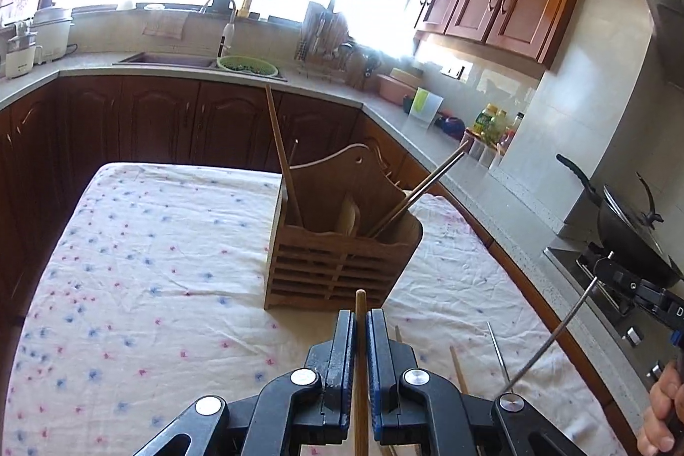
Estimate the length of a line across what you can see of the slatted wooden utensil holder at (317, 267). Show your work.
True span: about 15.2 cm
Edge pixels: (272, 225), (422, 229)
Span in the image = sqrt((422 - 272)^2 + (229 - 225)^2) = 150 px
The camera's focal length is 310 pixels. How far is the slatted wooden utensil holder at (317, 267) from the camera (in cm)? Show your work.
Depth = focal length * true span / span in the image = 310 * 15.2 / 150 = 31.4 cm
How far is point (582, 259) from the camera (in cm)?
64.2
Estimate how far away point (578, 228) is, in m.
0.804
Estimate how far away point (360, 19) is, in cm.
162.9
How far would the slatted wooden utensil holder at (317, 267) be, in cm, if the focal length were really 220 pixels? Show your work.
Depth = focal length * true span / span in the image = 220 * 15.2 / 150 = 22.3 cm
